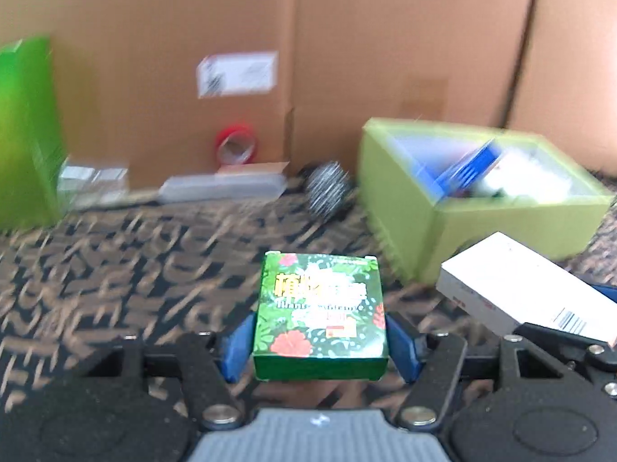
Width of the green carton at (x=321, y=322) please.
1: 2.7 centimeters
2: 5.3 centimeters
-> 2
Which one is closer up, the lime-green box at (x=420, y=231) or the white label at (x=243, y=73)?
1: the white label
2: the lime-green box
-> 2
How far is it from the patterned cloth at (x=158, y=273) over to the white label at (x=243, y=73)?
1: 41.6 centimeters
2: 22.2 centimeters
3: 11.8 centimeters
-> 2
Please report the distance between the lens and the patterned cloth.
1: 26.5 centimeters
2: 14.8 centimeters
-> 1
